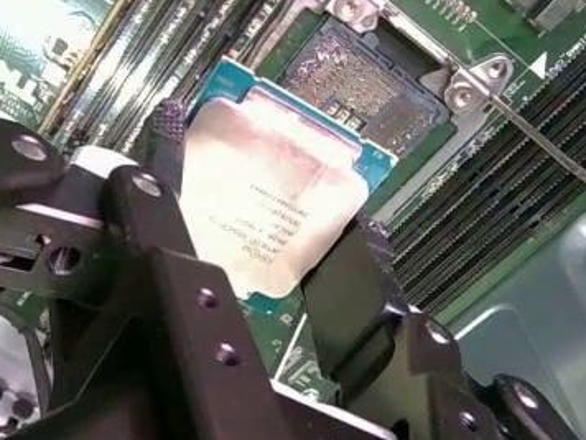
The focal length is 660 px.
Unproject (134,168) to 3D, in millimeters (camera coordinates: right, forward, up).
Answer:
(-28, 112, 9)

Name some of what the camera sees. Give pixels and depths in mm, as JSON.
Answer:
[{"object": "open socket", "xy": [361, 68], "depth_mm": 211}, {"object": "cpu", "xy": [293, 188], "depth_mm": 144}]

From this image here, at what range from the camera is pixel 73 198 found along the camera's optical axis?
0.103 metres

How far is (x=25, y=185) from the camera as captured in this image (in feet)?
0.308

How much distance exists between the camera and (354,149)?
0.146 metres

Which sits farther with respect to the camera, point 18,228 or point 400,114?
point 400,114

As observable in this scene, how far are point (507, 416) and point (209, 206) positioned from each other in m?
0.071

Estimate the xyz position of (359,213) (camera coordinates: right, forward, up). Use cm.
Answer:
(1.5, 15.6, 0.1)

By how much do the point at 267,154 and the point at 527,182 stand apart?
0.127 meters

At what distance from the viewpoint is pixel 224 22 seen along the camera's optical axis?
203 millimetres

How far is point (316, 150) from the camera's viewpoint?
142mm

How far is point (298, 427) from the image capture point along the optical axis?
0.084 metres

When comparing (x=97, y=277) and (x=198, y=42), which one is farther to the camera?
(x=198, y=42)

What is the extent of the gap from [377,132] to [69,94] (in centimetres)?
10.3

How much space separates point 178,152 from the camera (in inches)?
5.00

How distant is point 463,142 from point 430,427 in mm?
151

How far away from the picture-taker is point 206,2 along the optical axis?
0.651 ft

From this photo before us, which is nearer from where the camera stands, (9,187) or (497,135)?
(9,187)
